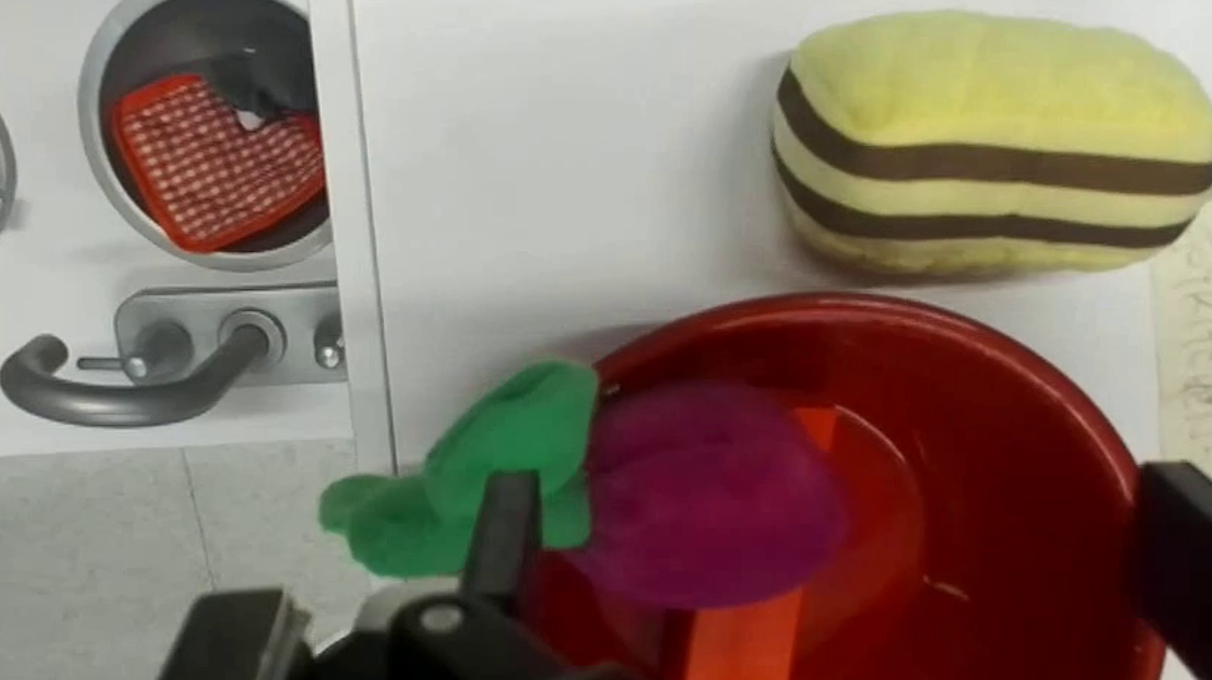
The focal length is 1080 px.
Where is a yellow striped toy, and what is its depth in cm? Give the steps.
Location: (995, 137)
Edges: (997, 16), (997, 273)
Size in the image = 273 - 16 = 257 px
Physical size ≈ 5.1 cm
Depth = focal length * physical size / size in the image = 1080 * 5.1 / 257 = 21.4 cm
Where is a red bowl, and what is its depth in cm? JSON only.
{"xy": [1000, 499], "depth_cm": 25.1}
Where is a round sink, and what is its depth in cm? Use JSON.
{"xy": [96, 115], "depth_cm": 58.9}
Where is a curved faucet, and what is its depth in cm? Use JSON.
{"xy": [114, 406], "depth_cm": 48.0}
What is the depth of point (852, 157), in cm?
20.4
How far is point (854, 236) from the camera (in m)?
0.217
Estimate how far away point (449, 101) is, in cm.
24.1
